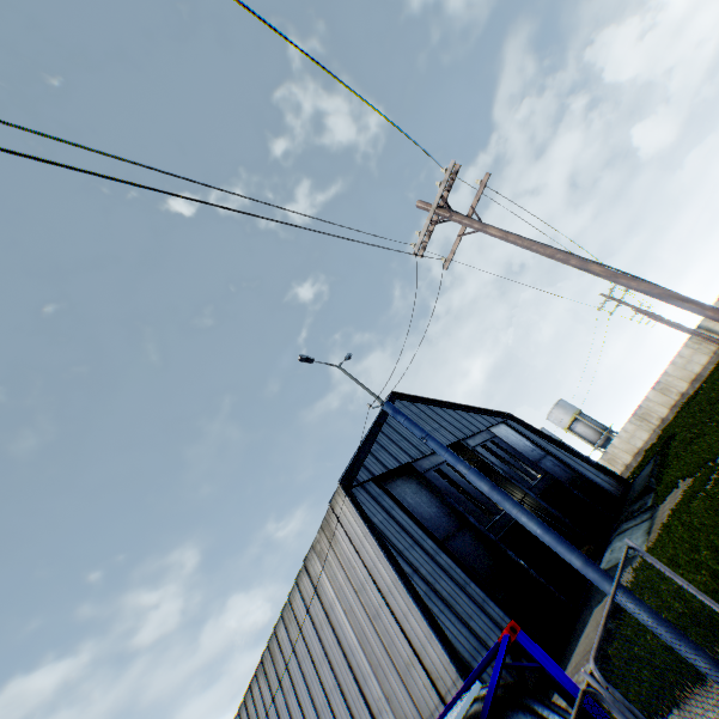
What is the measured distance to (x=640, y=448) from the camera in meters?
47.2

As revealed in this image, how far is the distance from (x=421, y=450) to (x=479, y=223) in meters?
18.7

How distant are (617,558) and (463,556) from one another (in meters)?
7.82

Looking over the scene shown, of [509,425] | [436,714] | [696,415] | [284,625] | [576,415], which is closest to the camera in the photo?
[436,714]

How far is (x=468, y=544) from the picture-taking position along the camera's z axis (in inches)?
765

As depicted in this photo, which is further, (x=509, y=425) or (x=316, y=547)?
(x=509, y=425)

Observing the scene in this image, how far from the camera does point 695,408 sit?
99.1 feet

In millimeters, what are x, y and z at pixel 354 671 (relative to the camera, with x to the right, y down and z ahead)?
(-173, 13759, 16928)

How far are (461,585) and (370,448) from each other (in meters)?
8.75

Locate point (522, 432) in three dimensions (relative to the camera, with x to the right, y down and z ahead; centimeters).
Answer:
(1465, 656, 3398)

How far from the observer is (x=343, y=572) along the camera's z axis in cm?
1807

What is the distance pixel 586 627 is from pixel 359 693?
32.3ft

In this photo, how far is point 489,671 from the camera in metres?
13.4

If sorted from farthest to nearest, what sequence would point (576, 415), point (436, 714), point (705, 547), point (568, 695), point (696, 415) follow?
point (576, 415) > point (696, 415) > point (436, 714) > point (705, 547) > point (568, 695)

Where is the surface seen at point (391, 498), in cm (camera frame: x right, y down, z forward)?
(169, 708, 1949)

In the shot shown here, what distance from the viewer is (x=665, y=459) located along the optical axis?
26.3 meters

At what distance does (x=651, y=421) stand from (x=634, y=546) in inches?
1974

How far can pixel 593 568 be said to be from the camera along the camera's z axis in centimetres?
682

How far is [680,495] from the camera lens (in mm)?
18228

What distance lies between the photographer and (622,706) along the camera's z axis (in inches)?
161

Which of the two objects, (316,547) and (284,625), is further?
(284,625)

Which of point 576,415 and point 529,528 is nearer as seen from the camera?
point 529,528

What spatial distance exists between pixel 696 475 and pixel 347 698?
63.1 feet
